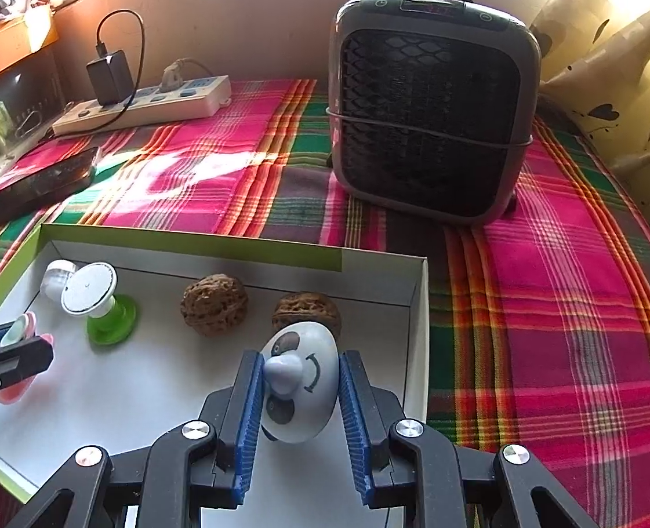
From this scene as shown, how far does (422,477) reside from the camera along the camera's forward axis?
0.202 ft

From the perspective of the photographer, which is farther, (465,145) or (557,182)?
(557,182)

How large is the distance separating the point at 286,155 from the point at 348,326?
6.70 inches

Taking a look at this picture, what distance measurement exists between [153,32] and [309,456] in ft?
1.888

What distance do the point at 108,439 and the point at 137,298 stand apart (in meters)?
0.082

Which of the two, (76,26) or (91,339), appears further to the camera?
(76,26)

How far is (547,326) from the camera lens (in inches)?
6.52

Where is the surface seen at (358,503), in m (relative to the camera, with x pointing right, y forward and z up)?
(0.015, 0.113, -0.090)

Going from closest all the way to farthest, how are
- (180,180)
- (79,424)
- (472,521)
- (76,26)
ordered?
(472,521) < (79,424) < (180,180) < (76,26)

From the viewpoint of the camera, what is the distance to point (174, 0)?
0.378 meters

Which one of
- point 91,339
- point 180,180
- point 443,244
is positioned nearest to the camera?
point 91,339

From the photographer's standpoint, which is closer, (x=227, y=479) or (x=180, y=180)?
(x=227, y=479)

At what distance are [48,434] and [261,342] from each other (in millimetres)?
124

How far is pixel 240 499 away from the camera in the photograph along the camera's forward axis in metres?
0.062

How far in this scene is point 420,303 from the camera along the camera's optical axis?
14.5 cm

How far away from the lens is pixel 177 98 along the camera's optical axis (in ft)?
1.105

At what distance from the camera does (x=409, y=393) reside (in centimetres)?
13.5

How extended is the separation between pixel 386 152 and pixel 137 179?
20.8cm

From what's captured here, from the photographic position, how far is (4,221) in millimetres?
246

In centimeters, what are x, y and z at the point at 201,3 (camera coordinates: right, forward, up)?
(-16.4, 38.1, 36.9)

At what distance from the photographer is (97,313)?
14.7 centimetres

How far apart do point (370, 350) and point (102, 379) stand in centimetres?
13.4

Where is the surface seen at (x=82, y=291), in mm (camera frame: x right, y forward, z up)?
(-119, 146, -13)
